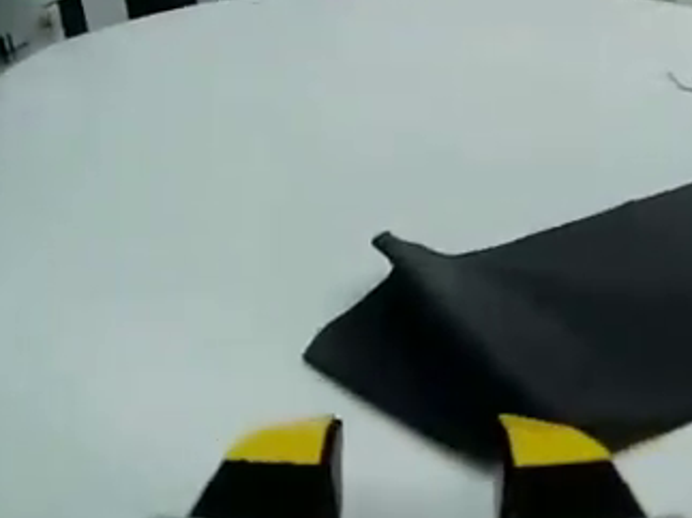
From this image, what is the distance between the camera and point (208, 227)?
0.26m

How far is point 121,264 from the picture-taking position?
9.78 inches

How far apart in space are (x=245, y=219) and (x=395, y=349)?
13.0cm

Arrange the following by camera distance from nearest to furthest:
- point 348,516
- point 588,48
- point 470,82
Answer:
point 348,516 < point 470,82 < point 588,48

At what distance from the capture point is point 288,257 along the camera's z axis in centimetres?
23.1

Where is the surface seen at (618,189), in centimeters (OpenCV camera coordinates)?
(16.2, -4.1, 23.5)

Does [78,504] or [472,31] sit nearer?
[78,504]

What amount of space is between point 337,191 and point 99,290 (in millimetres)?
154

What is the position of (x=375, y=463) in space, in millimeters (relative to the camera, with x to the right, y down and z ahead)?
(9, 71, 145)

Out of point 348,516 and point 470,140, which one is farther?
point 470,140

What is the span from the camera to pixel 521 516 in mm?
73

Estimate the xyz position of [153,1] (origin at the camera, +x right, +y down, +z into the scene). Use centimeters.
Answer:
(-102.1, -126.0, 187.0)

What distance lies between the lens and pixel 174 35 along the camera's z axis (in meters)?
0.76

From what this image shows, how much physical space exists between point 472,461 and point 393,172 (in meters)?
0.19

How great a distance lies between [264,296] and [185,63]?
0.50m

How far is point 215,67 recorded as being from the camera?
524 millimetres

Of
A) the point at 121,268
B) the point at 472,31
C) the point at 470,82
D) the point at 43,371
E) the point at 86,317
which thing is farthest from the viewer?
the point at 472,31

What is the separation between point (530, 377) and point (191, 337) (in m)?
0.15

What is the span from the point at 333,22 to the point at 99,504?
66.0 cm

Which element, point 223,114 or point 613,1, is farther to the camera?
point 613,1

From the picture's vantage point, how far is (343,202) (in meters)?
0.26

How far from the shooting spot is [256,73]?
471 millimetres

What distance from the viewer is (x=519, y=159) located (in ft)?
0.89
